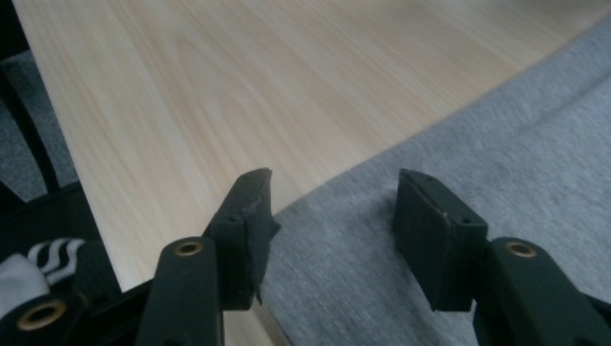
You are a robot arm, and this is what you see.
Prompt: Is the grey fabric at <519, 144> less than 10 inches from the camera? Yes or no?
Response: Yes.

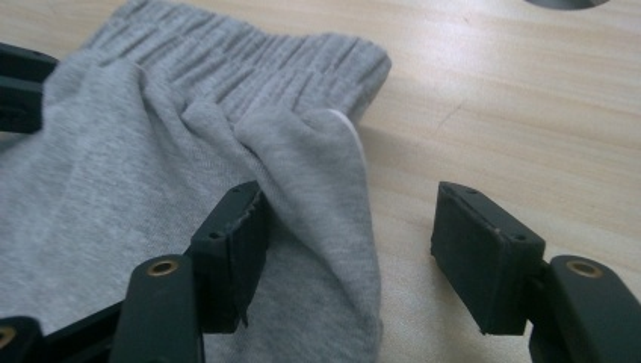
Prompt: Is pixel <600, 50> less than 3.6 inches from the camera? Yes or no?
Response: No.

